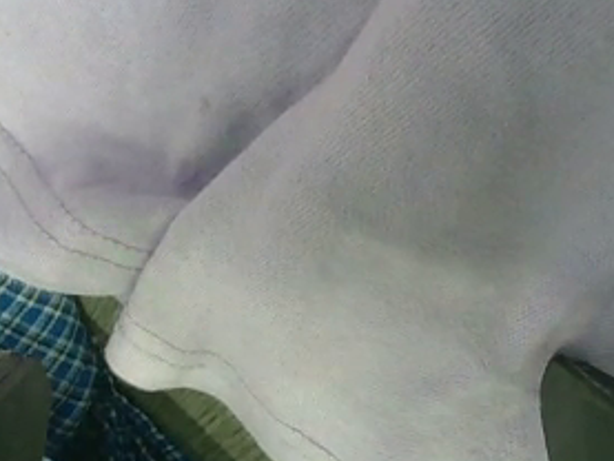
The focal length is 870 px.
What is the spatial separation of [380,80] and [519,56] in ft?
0.068

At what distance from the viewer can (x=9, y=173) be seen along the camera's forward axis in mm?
178

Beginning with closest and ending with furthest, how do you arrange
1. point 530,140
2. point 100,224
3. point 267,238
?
point 530,140, point 267,238, point 100,224

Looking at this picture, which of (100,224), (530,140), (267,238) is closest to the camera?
(530,140)

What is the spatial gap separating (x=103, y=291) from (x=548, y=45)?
10.5 cm

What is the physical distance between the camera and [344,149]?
133 millimetres

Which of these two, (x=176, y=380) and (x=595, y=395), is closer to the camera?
(x=595, y=395)

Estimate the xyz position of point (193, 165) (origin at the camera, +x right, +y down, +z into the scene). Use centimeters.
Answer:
(-2.1, -1.2, 16.1)

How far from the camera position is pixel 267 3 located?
13.9cm

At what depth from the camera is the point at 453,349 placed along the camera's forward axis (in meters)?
0.144

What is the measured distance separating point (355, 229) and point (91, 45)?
0.061 m

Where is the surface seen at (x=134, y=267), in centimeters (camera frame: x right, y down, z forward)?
(-3.4, 0.7, 17.1)

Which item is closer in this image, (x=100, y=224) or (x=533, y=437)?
(x=533, y=437)

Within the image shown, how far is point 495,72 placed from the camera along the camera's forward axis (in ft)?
0.381

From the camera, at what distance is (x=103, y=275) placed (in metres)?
0.174

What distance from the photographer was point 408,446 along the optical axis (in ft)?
0.520

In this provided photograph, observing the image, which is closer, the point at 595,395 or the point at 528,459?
the point at 595,395

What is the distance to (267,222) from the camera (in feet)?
0.475

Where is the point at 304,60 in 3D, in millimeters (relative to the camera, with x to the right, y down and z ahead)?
(0, -27, 140)

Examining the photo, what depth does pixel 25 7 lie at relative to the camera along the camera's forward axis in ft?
0.538

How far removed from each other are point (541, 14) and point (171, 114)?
0.073m

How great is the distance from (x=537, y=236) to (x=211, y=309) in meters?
0.064
